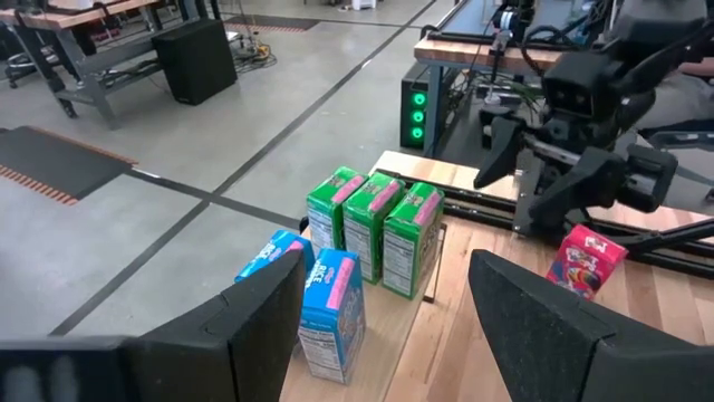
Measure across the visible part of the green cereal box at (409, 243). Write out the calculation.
Actual size ≈ 13.7 cm
Endpoints: (402, 294), (418, 183)
Apparent size = √((418 − 402)² + (294 − 183)²) = 112 px
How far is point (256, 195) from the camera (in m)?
2.215
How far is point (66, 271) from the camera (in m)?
1.803
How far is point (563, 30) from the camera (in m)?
1.482
